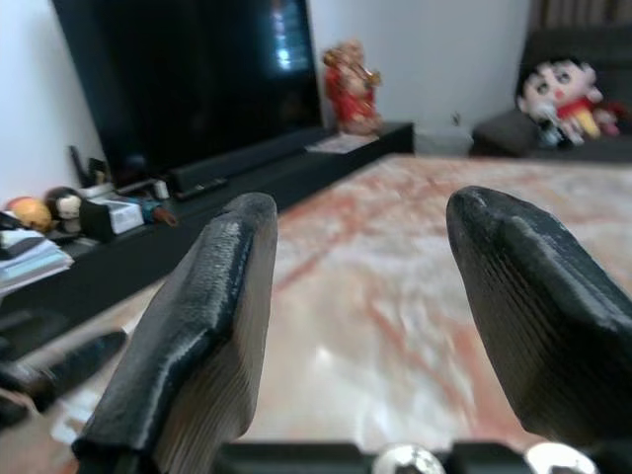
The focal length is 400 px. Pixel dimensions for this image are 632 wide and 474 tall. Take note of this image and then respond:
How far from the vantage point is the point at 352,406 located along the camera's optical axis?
268 millimetres

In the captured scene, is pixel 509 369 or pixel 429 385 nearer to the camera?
pixel 509 369

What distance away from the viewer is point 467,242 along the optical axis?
0.084 metres

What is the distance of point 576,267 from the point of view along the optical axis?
6.0 cm

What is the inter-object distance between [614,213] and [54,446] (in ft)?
1.936

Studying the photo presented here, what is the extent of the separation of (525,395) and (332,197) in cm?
59.0

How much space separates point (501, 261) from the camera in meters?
0.070

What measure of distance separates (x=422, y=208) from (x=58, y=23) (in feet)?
3.410

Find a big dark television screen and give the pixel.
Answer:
(198, 80)

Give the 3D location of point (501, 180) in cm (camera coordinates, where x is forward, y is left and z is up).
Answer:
(62.3, -29.0, 8.2)

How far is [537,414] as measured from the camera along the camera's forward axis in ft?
0.219

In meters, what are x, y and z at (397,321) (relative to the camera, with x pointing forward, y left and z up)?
(0.342, -0.070, -0.076)

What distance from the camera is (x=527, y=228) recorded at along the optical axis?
69 millimetres

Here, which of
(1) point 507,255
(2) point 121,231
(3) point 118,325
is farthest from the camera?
(2) point 121,231

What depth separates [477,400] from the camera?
0.259m

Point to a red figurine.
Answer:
(351, 83)

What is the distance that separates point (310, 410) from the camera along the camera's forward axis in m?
0.270

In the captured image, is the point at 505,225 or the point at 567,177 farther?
the point at 567,177

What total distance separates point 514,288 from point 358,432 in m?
0.216
